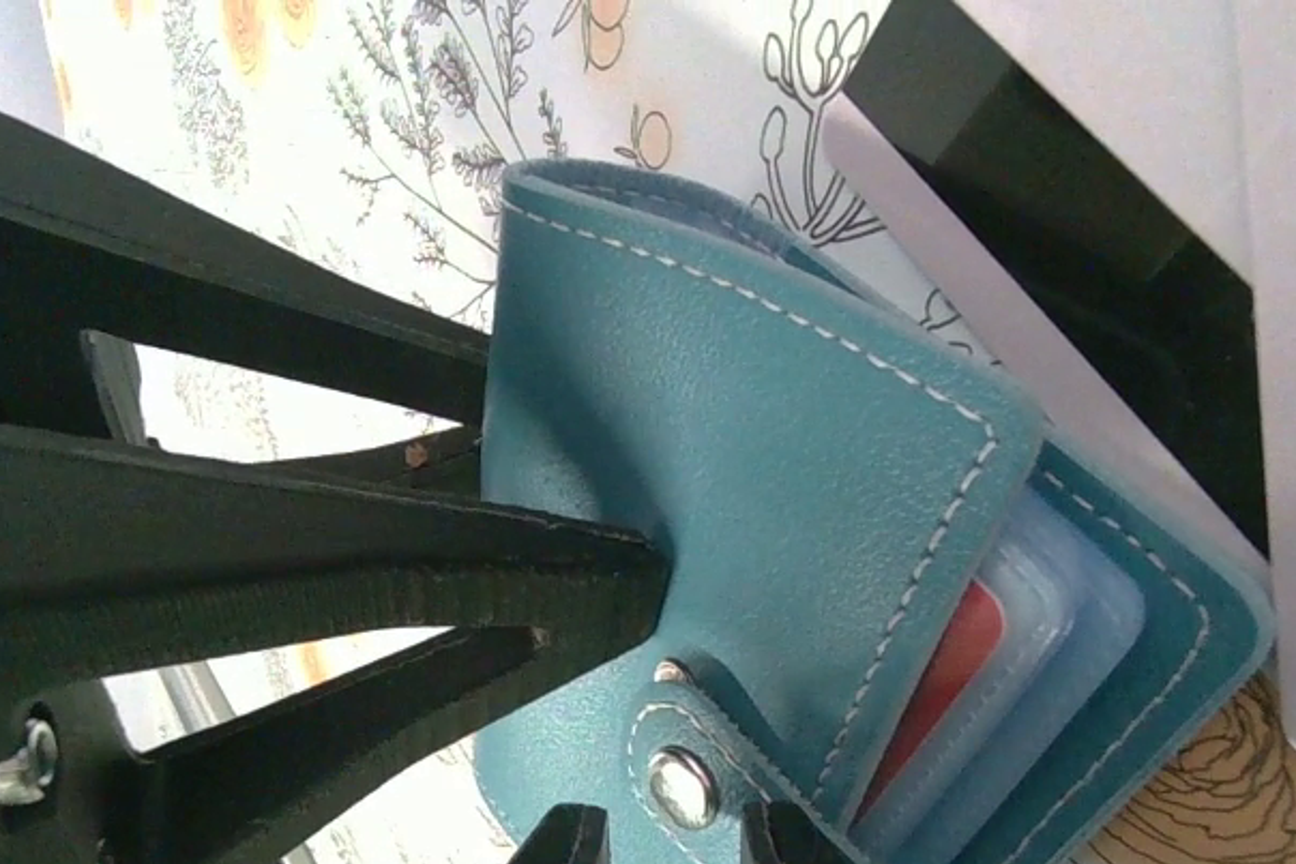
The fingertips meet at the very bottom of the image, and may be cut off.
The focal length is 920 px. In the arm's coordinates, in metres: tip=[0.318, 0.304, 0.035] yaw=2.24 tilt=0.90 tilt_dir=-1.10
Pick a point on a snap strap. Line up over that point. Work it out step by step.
Snap strap: pixel (683, 787)
Going straight down, the gripper lands at: (721, 833)
Gap right in the image ≈ -0.005 m
Gap up in the image ≈ 0.004 m
Image right, in the arm's axes = (cos(yaw), sin(yaw)) = (cos(2.24), sin(2.24)) = (-0.620, 0.784)
Image up, in the arm's axes = (-sin(yaw), cos(yaw)) = (-0.784, -0.620)
Move = gap right · image right + gap up · image up = -0.005 · (-0.620, 0.784) + 0.004 · (-0.784, -0.620) = (0.000, -0.006) m
Target = tip + move = (0.318, 0.304) + (0.000, -0.006) = (0.318, 0.298) m
Distance to move = √(0.000² + (-0.006)²) = 0.006 m
Lined up to begin with (within 0.02 m)? 0.006 < 0.02, so yes
